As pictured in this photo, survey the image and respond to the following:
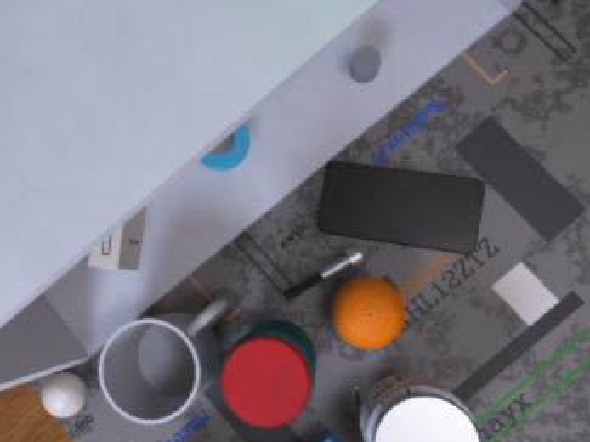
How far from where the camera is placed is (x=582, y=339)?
563 mm

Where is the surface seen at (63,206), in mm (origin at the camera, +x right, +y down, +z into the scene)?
(-113, -7, 284)

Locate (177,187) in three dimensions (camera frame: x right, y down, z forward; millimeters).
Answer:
(-114, -32, 579)

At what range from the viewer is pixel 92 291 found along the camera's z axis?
0.572 meters

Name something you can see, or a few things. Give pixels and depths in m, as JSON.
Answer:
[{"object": "mug", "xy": [160, 364], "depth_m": 0.570}, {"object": "jar", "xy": [420, 437], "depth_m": 0.467}, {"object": "ball", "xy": [63, 395], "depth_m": 0.533}]

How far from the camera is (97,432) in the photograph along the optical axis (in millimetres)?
569

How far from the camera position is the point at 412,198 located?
0.573m

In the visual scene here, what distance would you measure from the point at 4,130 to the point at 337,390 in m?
0.390

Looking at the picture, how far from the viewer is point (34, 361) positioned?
46.3 cm

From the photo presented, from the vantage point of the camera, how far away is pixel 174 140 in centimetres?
28.5

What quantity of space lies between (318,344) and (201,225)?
158mm

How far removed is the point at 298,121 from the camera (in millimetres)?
581

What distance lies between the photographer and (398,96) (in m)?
0.580
